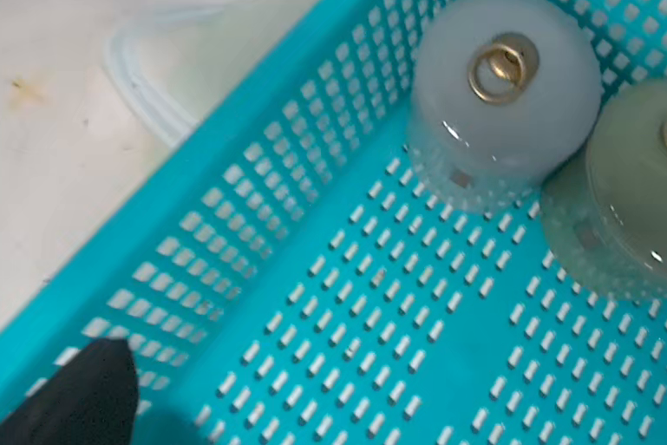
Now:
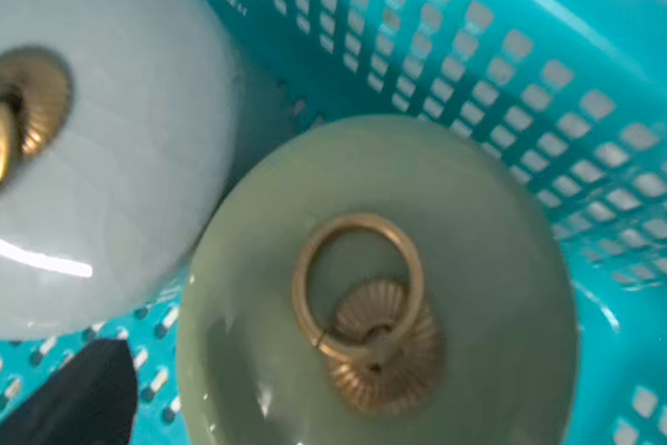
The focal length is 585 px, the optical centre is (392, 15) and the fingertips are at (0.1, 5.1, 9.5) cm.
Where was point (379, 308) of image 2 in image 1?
out of view
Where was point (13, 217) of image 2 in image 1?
[521, 109]
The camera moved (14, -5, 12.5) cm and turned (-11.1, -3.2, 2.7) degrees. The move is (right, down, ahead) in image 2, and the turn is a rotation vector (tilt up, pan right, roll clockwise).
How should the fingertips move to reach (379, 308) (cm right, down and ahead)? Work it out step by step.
In image 1: out of view, so can't triangulate
Depth ≈ 10.6 cm
Right of the camera ≈ -0.2 cm
Down from the camera ≈ 5.0 cm
From the fingertips = (right, down, depth) - fingertips = (-0.2, 5.0, 10.6) - (0.1, 5.1, 9.5) = (-0.3, -0.1, 1.1) cm
Would closing now pinch that exact spot? maybe
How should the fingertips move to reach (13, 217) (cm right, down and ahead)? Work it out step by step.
In image 1: (521, 109)
Lens distortion: small
Without the rotation = (521, 109) rotated by (11.1, 3.2, -2.7) degrees = (556, -12)
Shift in x = 556 - 13 = 543 px
Pixels from centre = 556 - 392 = 164 px
Depth = (focal length · move right - pixels from centre · move ahead) / shift = (585 · 14 - 164 · 12.5) / 543 = (8190 - 2050) / 543 = 6140 / 543 = 11.3 cm
Right of the camera ≈ -7.4 cm
Down from the camera ≈ 3.6 cm
From the fingertips = (right, down, depth) - fingertips = (-7.4, 3.6, 11.3) - (0.1, 5.1, 9.5) = (-7.5, -1.5, 1.8) cm
Would closing now pinch that exact spot? no
